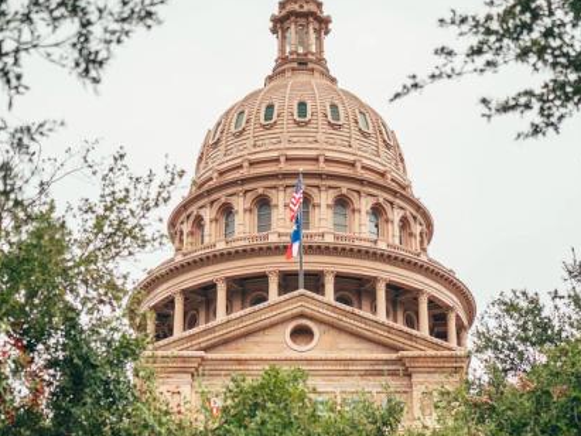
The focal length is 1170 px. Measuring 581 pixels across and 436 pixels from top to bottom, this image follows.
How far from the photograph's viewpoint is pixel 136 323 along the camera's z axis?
21.3m

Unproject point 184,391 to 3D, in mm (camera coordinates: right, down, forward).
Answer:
(-3929, 6418, 43408)

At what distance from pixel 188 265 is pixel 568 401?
4132 cm

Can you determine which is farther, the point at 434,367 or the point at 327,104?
the point at 327,104

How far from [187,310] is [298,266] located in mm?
8274

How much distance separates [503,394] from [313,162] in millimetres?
42517

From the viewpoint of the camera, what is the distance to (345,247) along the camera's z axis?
60.3m

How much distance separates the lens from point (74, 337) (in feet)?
62.5

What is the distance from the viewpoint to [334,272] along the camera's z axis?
5991 centimetres

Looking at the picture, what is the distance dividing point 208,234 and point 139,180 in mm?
43933

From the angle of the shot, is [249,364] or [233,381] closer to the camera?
[233,381]

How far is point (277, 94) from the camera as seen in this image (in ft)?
234

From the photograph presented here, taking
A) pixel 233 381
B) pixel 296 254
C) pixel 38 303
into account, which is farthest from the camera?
pixel 296 254

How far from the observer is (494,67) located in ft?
38.9

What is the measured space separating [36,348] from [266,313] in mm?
26679

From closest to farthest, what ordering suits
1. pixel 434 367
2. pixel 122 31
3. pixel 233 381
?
1. pixel 122 31
2. pixel 233 381
3. pixel 434 367

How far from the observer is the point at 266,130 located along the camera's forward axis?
68691mm

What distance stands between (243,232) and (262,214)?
7.26ft

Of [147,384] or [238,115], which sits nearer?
[147,384]

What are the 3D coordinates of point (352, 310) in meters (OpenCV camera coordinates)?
(2.42, 3.60, 45.45)

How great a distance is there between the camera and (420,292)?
61.8m

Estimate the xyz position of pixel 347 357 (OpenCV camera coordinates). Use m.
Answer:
(2.15, 5.30, 44.48)

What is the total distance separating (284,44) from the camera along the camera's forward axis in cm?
7764
